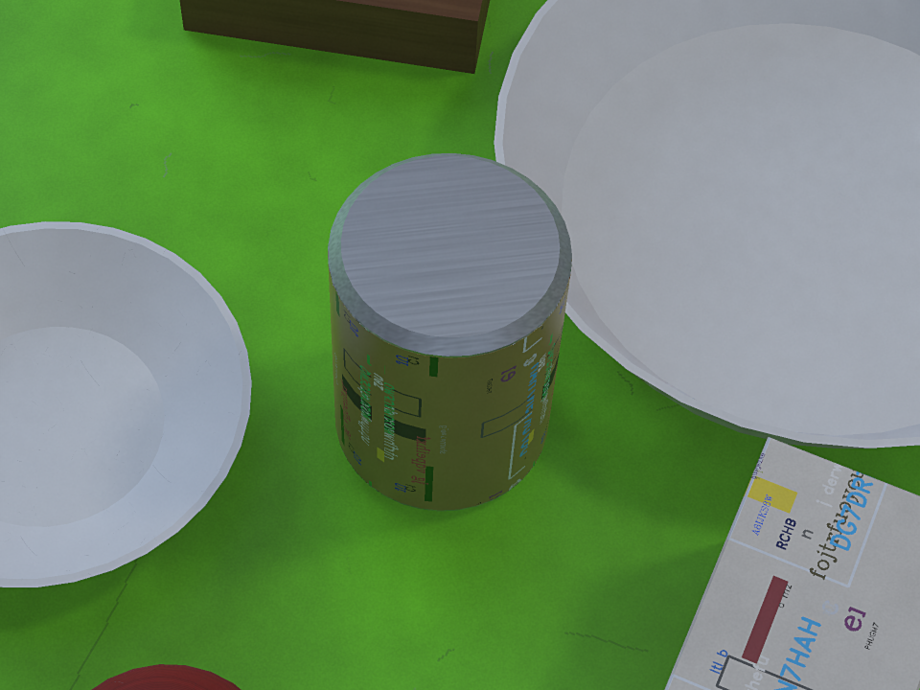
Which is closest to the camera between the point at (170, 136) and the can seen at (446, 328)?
can seen at (446, 328)
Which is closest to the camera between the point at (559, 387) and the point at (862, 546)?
point at (862, 546)
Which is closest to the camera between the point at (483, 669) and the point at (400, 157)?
point at (483, 669)
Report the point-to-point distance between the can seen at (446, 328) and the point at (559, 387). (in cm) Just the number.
12.6
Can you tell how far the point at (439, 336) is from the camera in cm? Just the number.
57.2
